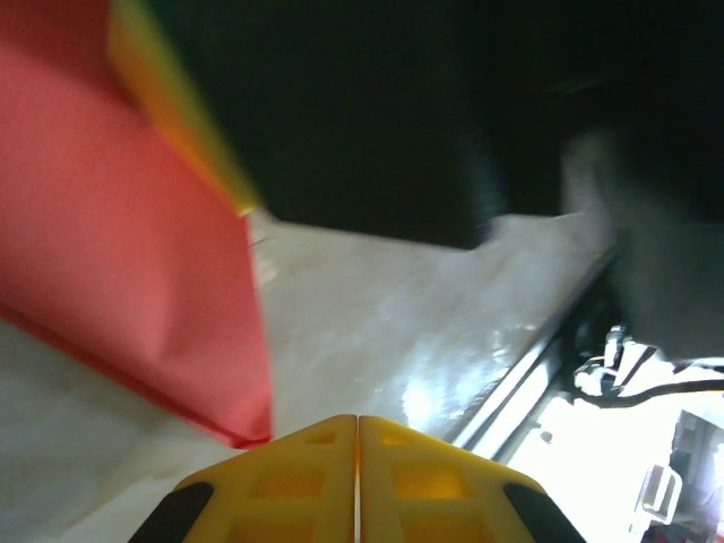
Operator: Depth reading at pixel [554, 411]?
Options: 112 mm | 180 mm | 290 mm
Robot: 290 mm
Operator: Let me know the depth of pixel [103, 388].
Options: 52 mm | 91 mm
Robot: 91 mm
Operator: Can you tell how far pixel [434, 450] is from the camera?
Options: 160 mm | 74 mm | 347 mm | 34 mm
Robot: 74 mm
